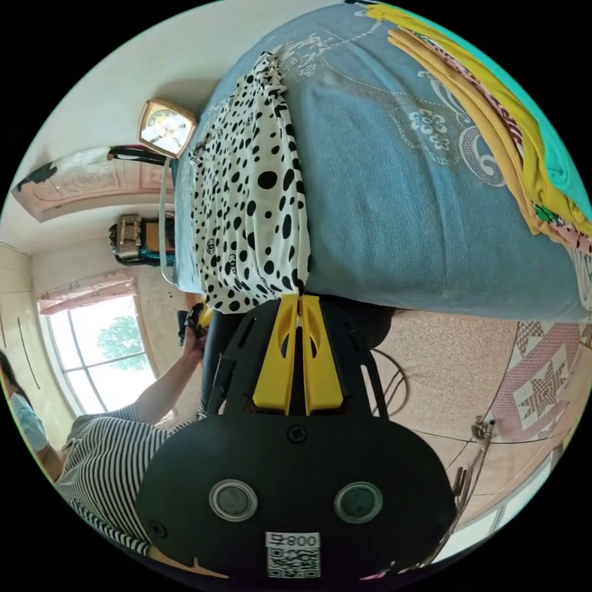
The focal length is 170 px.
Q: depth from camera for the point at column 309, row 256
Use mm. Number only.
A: 191
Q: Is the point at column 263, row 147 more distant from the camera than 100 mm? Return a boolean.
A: True
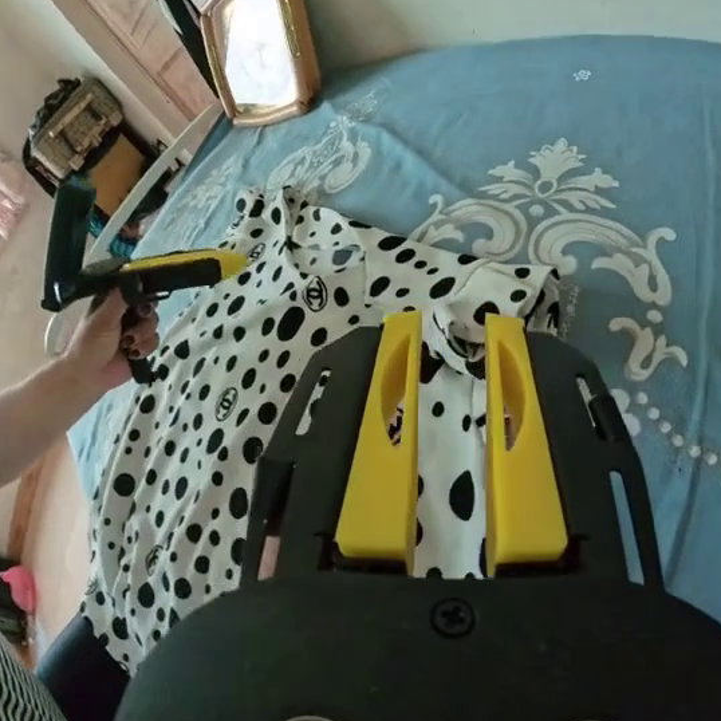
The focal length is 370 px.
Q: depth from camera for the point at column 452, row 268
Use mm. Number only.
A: 290
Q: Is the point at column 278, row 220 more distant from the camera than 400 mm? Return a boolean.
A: True
